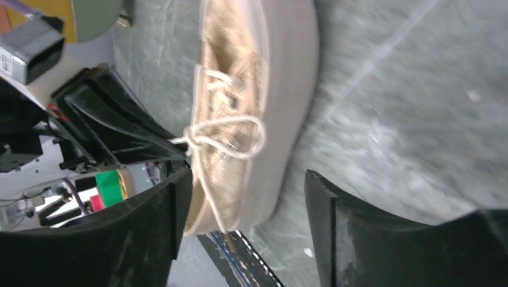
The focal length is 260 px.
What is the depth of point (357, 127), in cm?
17.6
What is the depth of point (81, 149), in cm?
27.1
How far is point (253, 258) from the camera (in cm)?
32.6
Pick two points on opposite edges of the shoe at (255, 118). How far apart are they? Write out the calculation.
Physical size ≈ 9.7 cm
Opposite edges: (194, 105), (300, 128)
Apparent size = √((300 − 194)² + (128 − 105)²) = 108 px
